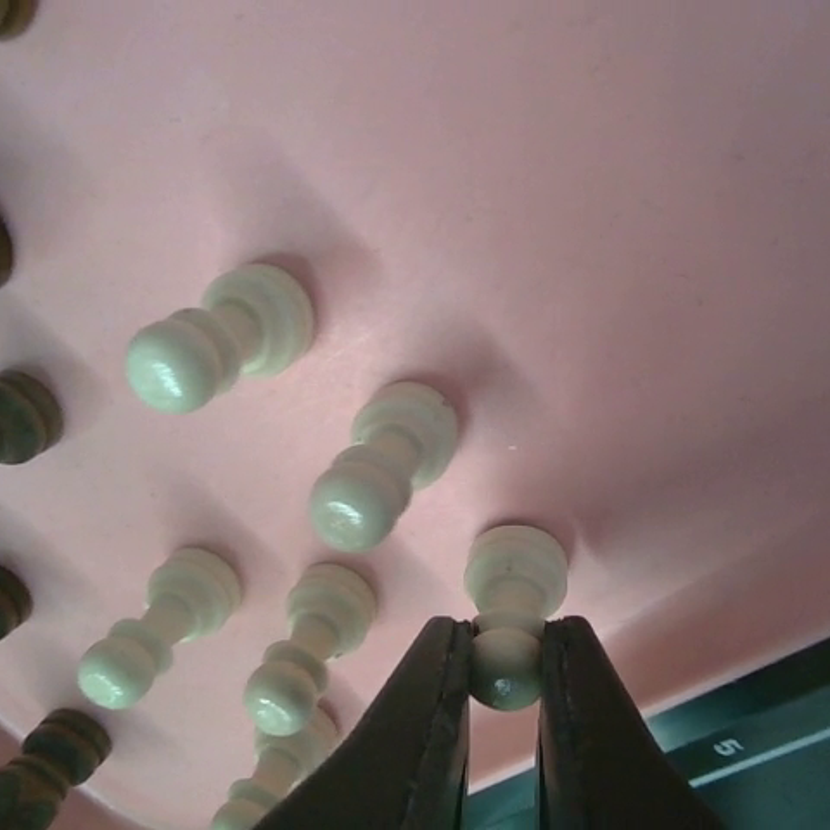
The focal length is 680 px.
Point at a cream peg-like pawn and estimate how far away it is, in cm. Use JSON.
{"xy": [331, 604], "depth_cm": 11.4}
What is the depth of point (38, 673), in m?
0.150
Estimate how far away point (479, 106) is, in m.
0.085
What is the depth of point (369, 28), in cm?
8.4
